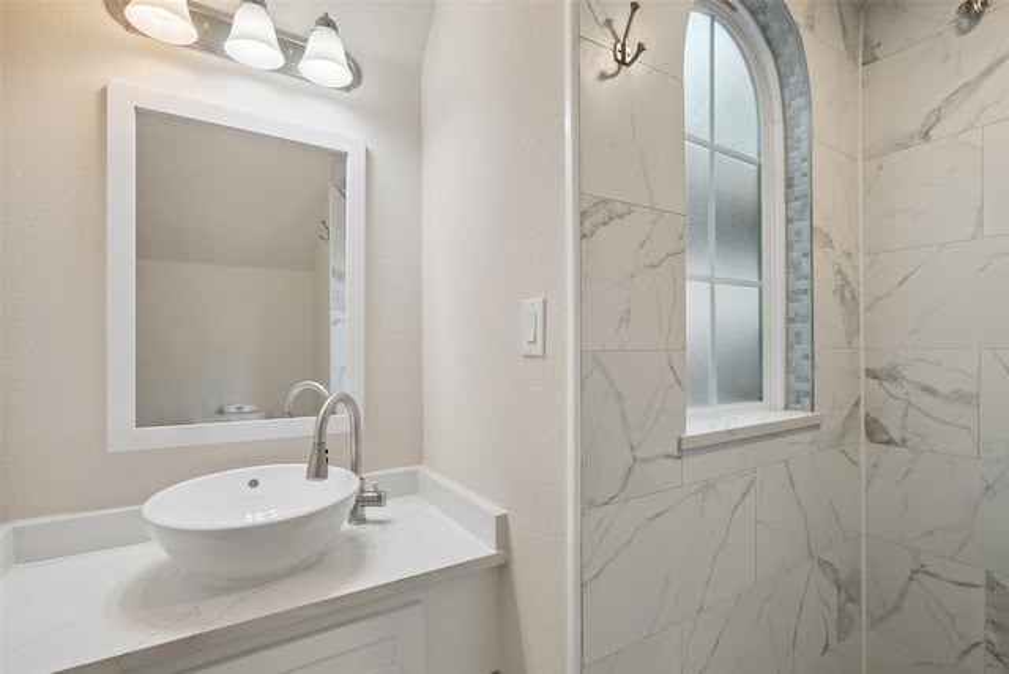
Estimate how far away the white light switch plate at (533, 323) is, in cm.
95.2
